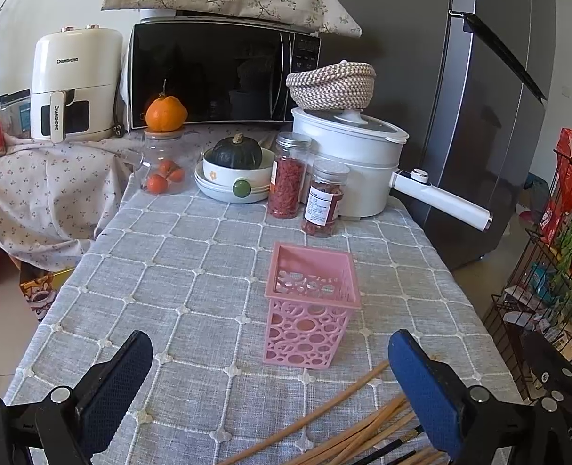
Input: What is the depth value of the spot at (x=144, y=329)? (in m)
Output: 0.28 m.
Input: Tell me the distance between the spot at (x=343, y=379) and the spot at (x=236, y=298). (in m)
Output: 0.16 m.
Input: For this image, is the camera closer to the spot at (x=149, y=56) or not, when compared with the spot at (x=236, y=298)?
Output: No.
Input: am i right that the spot at (x=246, y=245) is further from camera than the spot at (x=198, y=322)
Output: Yes.
Input: Between the spot at (x=143, y=300) and the spot at (x=198, y=322), what's the distance? (in m)
Output: 0.08 m.
Input: Is the spot at (x=143, y=300) farther from the camera than the spot at (x=343, y=379)?
Output: Yes.
